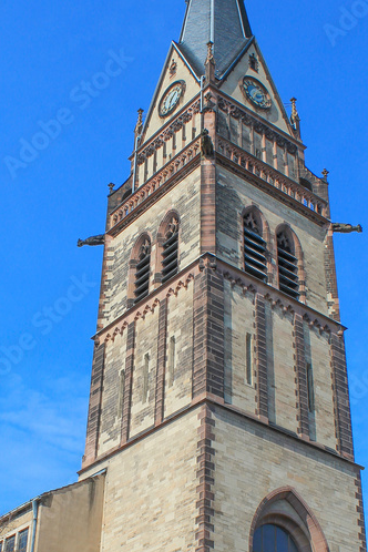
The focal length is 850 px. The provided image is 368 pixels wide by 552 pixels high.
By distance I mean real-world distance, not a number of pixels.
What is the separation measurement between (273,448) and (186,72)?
18.7 m

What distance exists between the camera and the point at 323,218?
36.6 m

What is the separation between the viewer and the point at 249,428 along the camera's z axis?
88.3 ft

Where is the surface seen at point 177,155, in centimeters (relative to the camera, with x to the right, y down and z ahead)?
(-27, -484, 3497)

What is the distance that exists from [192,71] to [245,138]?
13.7 ft

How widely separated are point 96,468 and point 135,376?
3.61 m

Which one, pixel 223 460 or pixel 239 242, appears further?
pixel 239 242

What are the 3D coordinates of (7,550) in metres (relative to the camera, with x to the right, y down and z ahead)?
(-5.77, 8.97, 27.00)

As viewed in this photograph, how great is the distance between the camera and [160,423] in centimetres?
2741

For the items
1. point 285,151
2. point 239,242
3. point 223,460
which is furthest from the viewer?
point 285,151

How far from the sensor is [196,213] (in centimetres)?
3192

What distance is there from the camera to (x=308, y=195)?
121ft

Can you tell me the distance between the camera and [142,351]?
103ft

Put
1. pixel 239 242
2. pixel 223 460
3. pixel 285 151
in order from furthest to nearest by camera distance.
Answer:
pixel 285 151 → pixel 239 242 → pixel 223 460

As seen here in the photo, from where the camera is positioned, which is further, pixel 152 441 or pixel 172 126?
pixel 172 126

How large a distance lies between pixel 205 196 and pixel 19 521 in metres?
13.4

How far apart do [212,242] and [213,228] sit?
0.65 metres

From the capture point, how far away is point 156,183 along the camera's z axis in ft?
118

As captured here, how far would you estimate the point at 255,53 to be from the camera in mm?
40717

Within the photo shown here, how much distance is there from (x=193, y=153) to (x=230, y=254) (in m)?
5.13

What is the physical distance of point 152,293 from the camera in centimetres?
3193

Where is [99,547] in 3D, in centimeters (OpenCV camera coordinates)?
(-280, 899, 2759)
